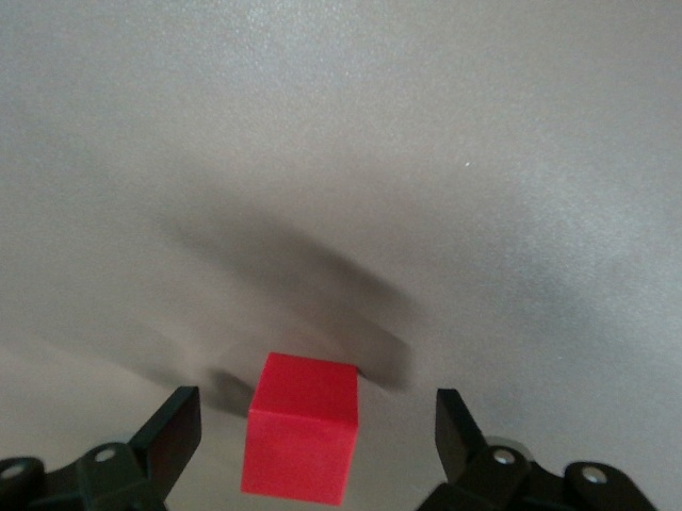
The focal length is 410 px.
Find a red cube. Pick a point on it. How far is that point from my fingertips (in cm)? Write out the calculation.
Where the fingertips would meet: pixel (318, 416), depth ≈ 16.4 cm
Red cube: pixel (302, 430), depth ≈ 12.1 cm
Forward = object depth − fingertip depth = 12.1 − 16.4 = -4.3 cm
Right of the fingertips ≈ -0.2 cm
Down from the fingertips ≈ -1.2 cm
Straight-line distance = √(forward² + right² + down²) = √((-4.3)² + (-0.2)² + (-1.2)²) = 4.5 cm
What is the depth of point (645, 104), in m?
0.122
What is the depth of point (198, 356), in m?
0.152
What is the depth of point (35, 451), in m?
0.168
